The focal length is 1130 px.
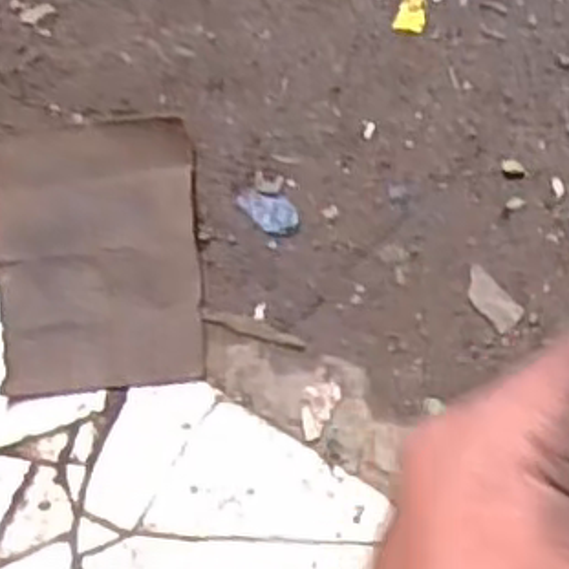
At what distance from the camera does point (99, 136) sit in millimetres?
435

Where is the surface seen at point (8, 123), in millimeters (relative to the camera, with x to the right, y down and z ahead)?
(-102, -59, 442)

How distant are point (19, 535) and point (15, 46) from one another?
7.22 inches

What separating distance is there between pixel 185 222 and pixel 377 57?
95mm

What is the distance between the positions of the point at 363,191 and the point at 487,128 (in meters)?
0.052

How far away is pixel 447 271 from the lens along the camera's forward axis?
41.1cm

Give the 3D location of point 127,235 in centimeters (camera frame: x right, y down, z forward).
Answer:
(-5.7, -1.7, 42.4)

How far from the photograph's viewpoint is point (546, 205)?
413 mm

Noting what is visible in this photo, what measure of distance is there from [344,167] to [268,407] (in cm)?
9.4

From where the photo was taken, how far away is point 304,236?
419mm

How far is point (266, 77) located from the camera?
1.427 feet

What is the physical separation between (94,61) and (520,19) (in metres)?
0.161

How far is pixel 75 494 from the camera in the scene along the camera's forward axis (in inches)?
16.11

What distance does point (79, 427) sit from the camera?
0.412 m

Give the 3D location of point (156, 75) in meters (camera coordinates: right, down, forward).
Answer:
(-0.047, -0.077, 0.439)

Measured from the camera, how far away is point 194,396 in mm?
410

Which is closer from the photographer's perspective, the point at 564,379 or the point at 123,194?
the point at 564,379

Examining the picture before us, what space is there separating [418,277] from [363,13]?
103 mm

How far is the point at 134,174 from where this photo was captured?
427 millimetres

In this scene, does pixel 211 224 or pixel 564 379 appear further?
pixel 211 224
